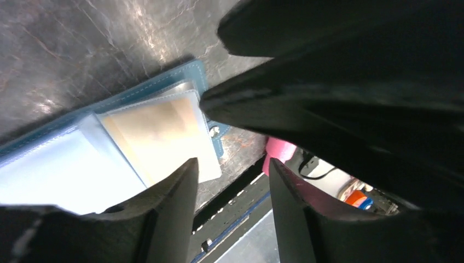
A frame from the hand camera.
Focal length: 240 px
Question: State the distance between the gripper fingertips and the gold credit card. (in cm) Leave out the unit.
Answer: 5.5

